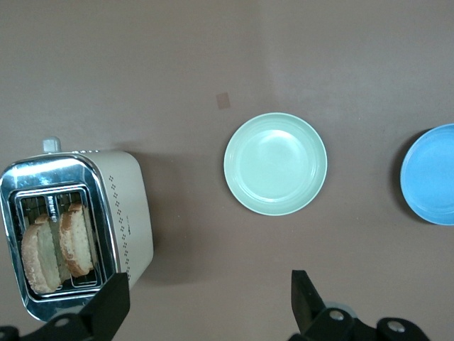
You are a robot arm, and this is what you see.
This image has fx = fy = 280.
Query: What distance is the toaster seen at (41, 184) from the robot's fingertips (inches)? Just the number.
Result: 13.2
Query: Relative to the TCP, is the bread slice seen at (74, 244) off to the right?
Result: No.
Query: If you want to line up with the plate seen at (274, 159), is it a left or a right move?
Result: right
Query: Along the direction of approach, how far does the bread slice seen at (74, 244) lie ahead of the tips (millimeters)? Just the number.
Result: 188
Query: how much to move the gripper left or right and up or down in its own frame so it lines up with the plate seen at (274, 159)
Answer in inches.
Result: right: 3.9, up: 2.2
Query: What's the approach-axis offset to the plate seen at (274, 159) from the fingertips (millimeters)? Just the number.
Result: 389
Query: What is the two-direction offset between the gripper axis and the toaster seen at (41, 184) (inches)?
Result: left: 9.9, up: 1.1
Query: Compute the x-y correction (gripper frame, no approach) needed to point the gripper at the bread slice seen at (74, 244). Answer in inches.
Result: left: 7.6, down: 1.9
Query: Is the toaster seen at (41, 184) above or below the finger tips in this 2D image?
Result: Above.
